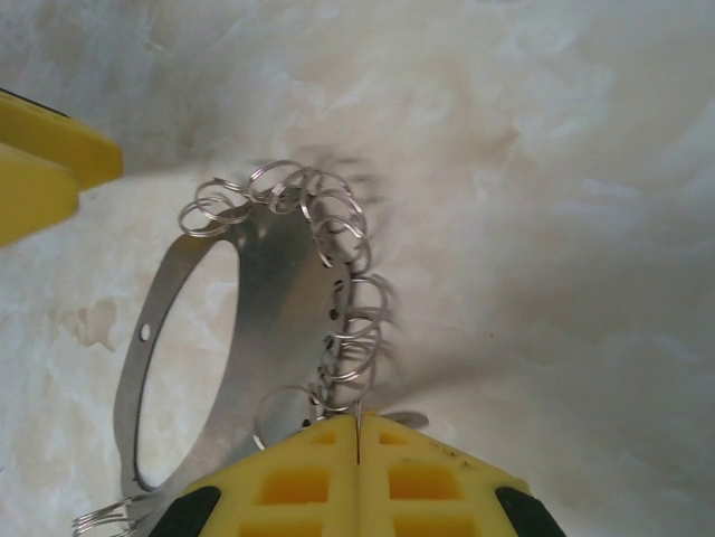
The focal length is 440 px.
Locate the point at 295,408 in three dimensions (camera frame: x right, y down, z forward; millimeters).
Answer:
(-22, 47, 153)

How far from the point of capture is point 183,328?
0.641 feet

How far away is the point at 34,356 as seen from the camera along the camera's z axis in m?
0.27

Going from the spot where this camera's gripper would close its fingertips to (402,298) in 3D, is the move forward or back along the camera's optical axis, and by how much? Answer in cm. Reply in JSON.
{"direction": "forward", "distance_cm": 4.6}

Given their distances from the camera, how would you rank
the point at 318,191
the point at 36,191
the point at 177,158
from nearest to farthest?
the point at 36,191
the point at 318,191
the point at 177,158

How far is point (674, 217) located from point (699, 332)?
2.7 centimetres

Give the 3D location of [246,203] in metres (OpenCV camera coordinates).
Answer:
(-0.047, -0.029, 0.184)

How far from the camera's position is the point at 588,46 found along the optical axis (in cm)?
12.1

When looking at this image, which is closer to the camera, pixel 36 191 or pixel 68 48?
pixel 36 191

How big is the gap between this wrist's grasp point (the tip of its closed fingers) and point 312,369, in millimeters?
60

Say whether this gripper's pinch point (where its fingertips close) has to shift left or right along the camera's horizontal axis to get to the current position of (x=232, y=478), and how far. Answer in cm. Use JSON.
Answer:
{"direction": "left", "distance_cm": 2.0}

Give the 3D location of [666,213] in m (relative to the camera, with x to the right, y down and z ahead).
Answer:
(0.075, -0.015, 0.105)

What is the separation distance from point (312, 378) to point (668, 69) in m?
0.14

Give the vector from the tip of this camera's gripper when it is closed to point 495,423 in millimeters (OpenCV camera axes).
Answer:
(37, 5, 26)

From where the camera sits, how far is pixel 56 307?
26.2 centimetres

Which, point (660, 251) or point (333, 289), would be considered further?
point (333, 289)

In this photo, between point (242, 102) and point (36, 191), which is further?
point (242, 102)

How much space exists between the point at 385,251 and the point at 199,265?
0.09m

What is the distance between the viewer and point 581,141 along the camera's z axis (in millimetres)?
118

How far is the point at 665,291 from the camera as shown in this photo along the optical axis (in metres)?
0.10

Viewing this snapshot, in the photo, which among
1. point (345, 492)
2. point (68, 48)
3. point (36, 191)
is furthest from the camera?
point (68, 48)

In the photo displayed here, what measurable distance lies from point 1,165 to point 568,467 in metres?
0.17

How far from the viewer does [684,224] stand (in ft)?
0.34

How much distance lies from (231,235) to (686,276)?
0.16 metres

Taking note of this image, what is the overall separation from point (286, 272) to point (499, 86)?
9.5 centimetres

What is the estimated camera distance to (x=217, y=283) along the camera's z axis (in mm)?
187

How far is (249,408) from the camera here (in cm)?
16.5
